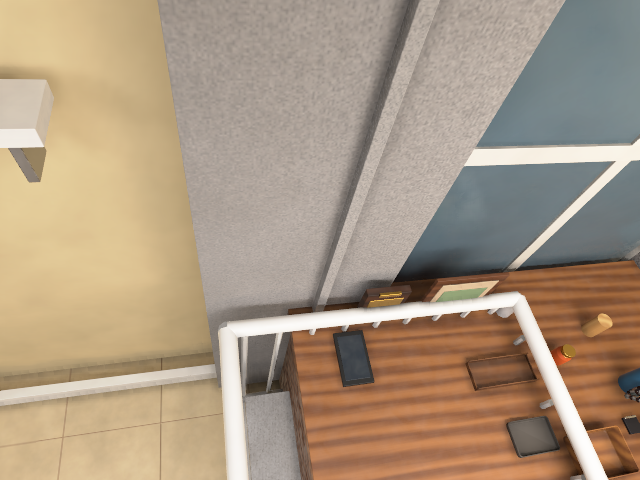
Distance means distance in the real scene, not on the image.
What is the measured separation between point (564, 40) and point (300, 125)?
53.7cm

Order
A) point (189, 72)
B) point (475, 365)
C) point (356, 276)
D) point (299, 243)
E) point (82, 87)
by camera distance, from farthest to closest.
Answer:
point (475, 365)
point (356, 276)
point (299, 243)
point (82, 87)
point (189, 72)

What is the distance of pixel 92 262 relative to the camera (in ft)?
4.451

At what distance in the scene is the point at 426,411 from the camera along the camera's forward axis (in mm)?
1348

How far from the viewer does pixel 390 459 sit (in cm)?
125.9

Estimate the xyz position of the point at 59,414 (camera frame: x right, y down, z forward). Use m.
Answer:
(-1.147, 0.768, 1.951)

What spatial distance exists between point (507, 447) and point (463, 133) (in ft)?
3.223

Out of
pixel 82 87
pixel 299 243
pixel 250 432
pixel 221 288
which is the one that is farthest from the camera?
pixel 250 432

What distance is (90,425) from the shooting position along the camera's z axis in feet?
6.383

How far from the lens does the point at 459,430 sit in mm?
1331

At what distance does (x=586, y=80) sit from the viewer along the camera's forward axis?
0.949 metres

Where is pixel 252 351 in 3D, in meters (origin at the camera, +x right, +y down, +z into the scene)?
(-0.268, 0.442, 1.757)

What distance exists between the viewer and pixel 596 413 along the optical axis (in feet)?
4.674

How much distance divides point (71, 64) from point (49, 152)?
0.249m

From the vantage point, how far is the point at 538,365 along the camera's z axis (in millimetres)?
1380

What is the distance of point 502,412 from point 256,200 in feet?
3.395

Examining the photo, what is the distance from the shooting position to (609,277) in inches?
68.39

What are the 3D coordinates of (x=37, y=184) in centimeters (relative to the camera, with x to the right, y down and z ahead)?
(-66.5, -13.1, 104.4)

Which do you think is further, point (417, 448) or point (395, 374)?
point (395, 374)

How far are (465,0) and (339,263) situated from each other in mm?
705

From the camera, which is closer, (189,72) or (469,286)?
(189,72)

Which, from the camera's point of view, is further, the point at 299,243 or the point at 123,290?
the point at 123,290

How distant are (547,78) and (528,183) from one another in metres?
0.388
